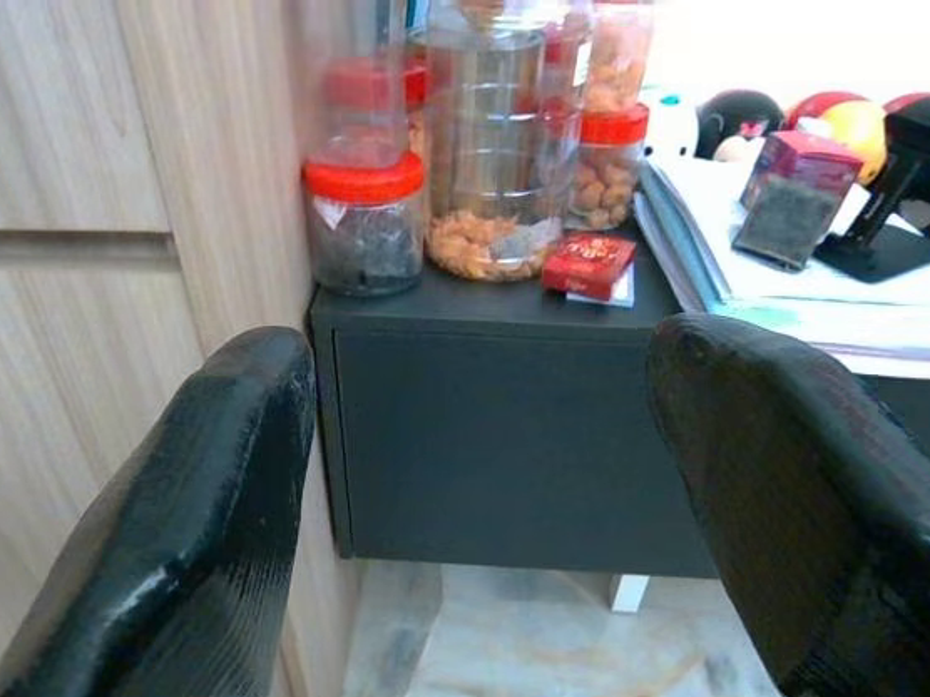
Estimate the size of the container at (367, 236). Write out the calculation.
Physical span ≈ 10.4 cm
Edge pixels: (363, 169), (372, 294)
Span in the image = √((372 − 363)² + (294 − 169)²) = 125 px
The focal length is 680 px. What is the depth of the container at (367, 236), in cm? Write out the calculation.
Depth = focal length × physical span ÷ span in the image = 680 × 10.4 ÷ 125 = 56.6 cm
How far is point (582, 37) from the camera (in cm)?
52.8
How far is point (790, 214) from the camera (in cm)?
54.0
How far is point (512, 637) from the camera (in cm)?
91.7
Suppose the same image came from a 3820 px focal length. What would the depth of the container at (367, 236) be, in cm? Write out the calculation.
Depth = focal length × physical span ÷ span in the image = 3820 × 10.4 ÷ 125 = 317.8 cm
